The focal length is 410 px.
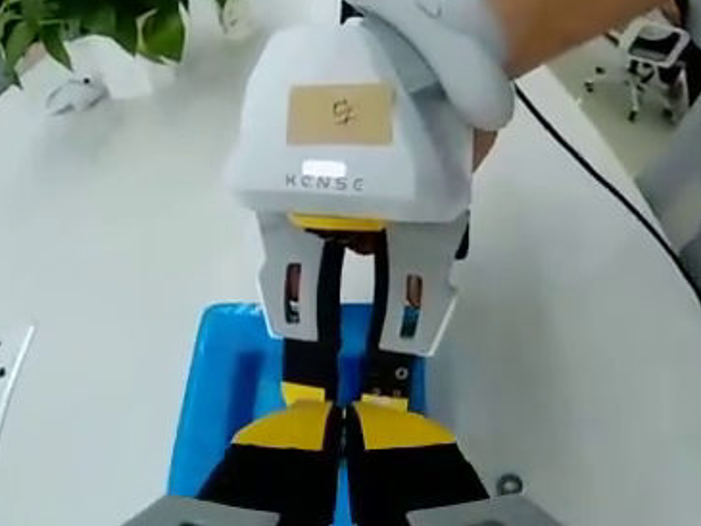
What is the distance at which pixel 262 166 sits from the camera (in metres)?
0.094

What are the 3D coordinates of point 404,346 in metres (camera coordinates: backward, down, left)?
(-0.166, 0.035, -0.022)

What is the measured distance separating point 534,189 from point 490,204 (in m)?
0.053

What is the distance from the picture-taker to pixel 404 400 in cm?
16.9

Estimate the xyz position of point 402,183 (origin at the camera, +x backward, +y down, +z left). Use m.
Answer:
(-0.089, -0.018, -0.012)

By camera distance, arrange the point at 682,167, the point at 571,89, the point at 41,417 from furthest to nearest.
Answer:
the point at 571,89
the point at 682,167
the point at 41,417

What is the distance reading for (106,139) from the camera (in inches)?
17.69

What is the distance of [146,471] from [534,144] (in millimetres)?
450

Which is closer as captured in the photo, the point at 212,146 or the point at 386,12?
the point at 386,12

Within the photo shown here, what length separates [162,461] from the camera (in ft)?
0.697

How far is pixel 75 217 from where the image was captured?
35.5 centimetres

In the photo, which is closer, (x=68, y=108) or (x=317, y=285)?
(x=317, y=285)

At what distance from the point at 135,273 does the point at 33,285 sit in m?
0.121

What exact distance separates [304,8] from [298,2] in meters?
0.053

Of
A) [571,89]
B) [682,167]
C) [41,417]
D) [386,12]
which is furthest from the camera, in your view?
[571,89]

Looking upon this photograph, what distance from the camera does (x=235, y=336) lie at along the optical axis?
0.233 m

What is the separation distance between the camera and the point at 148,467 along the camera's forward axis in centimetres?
21.0

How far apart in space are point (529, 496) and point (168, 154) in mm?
459

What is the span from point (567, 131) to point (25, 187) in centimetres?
68.0

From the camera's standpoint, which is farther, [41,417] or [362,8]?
[41,417]

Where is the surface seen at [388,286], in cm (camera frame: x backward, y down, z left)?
(-16.2, 1.0, -1.5)

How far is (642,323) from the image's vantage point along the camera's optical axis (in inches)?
9.88

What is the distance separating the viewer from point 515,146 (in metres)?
0.387
